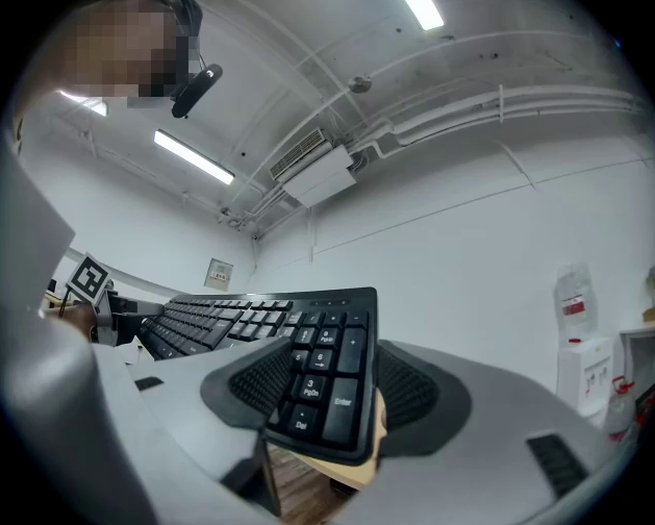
Camera distance of the point at 339,236?
Depth: 6.4 ft.
What's the depth to the point at 323,371?
About 0.3 ft from the camera.
Compute the depth of the point at 237,161 in camera coordinates.
Roughly 6.7 ft from the viewpoint.
Is the point at 301,255 nearer the camera than the point at 434,260 is? True or false?
False
